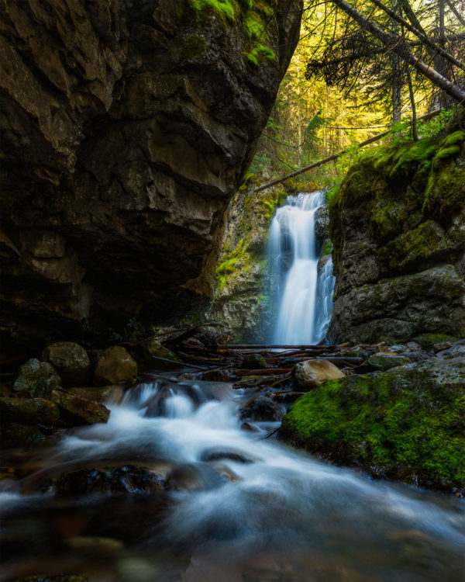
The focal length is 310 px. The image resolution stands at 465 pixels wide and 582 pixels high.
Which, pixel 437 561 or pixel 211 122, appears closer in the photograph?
pixel 437 561

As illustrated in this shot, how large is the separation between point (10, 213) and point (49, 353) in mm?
2810

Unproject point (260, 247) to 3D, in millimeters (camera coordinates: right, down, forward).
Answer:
(1992, -3171, 22688)

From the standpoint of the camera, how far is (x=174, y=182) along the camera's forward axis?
5828 millimetres

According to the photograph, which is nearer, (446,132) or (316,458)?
(316,458)

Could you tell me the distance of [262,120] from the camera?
6141 millimetres

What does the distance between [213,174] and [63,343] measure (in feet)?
15.2

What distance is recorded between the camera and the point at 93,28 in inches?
145

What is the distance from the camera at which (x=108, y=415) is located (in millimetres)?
5012

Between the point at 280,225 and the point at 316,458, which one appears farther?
the point at 280,225

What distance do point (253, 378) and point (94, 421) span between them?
11.2 feet

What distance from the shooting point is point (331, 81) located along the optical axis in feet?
24.7

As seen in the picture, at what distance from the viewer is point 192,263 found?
24.5ft

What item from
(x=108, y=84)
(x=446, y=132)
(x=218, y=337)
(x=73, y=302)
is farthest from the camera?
(x=218, y=337)

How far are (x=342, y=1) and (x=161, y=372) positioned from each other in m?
9.58

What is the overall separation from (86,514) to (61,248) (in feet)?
15.4

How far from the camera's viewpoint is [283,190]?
963 inches

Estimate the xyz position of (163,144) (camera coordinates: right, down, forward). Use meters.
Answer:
(-1.20, -2.52, 5.40)

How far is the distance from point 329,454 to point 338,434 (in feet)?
0.67

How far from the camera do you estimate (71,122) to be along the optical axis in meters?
3.95

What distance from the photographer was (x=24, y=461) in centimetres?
347

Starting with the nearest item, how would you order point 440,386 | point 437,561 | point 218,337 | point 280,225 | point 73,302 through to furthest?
point 437,561, point 440,386, point 73,302, point 218,337, point 280,225

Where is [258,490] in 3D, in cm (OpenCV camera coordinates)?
(24, 181, 286)
